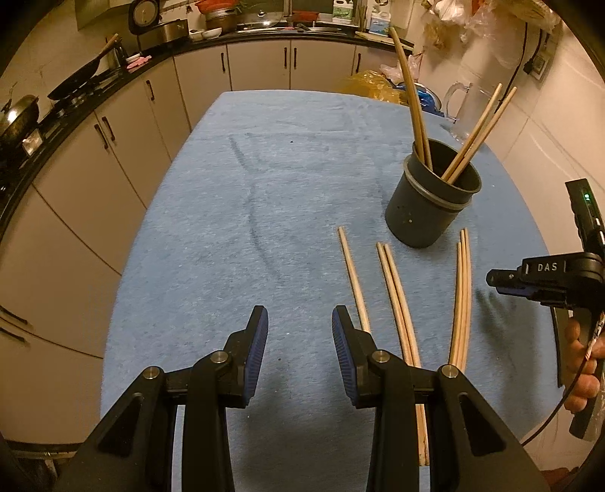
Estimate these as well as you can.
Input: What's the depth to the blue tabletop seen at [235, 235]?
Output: 241mm, roughly.
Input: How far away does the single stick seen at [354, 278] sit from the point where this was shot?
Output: Maybe 220mm.
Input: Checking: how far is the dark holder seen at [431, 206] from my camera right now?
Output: It's roughly 192mm from the lens.
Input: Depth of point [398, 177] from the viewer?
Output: It's roughly 306mm from the lens.
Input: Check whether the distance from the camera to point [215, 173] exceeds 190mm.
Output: Yes
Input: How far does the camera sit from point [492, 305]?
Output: The camera is 210mm from point [492, 305].
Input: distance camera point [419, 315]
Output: 205mm from the camera.
